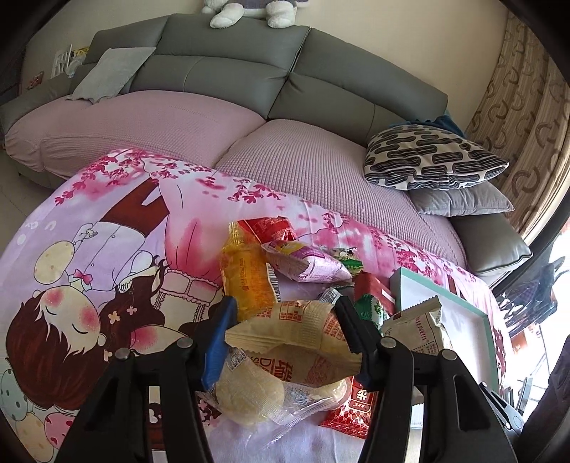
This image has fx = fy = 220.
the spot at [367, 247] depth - 34.7 centimeters
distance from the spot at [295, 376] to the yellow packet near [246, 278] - 10.6 centimeters
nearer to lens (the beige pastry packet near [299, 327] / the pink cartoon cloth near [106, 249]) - the beige pastry packet
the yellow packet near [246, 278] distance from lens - 18.5 centimeters
